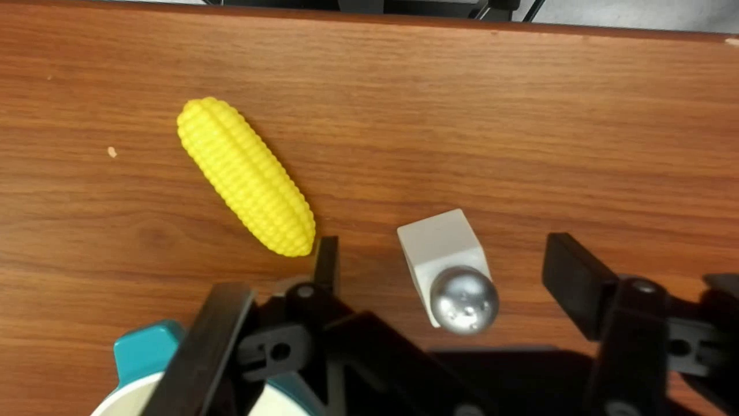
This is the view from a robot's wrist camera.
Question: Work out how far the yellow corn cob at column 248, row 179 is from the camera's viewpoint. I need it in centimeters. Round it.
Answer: 20cm

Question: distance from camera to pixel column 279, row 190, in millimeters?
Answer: 205mm

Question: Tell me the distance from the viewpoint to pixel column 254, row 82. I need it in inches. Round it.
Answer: 9in

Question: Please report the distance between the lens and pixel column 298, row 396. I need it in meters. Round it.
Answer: 0.18m

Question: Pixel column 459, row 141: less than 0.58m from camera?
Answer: yep

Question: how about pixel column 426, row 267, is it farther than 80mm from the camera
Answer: yep

